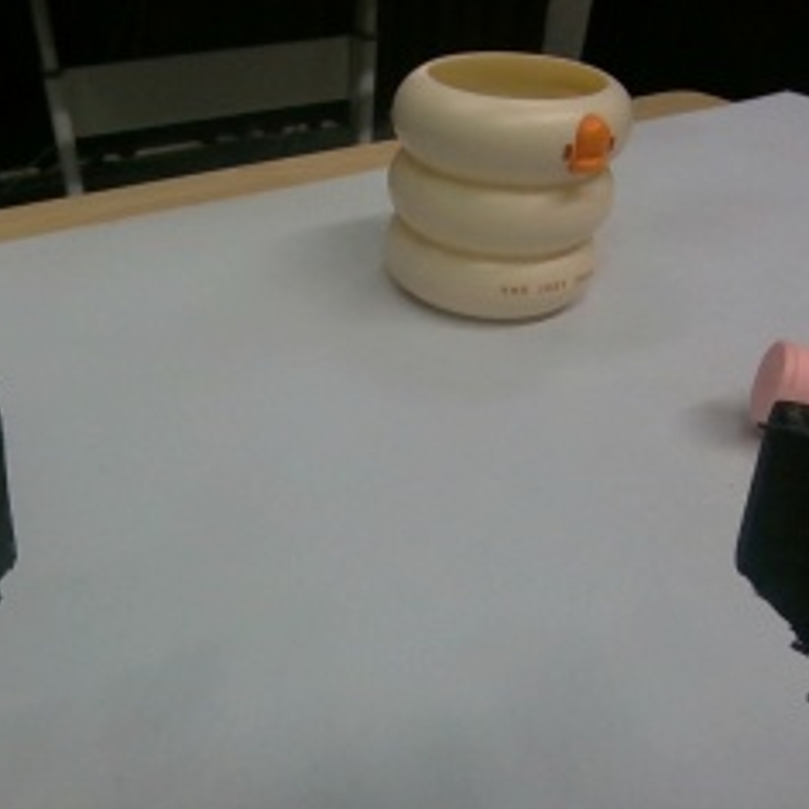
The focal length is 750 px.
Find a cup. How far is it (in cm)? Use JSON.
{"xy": [515, 118], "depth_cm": 29.2}
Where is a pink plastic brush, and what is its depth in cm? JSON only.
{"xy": [807, 375], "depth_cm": 26.2}
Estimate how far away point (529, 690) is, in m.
0.201
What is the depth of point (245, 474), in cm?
26.9
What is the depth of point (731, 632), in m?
0.215
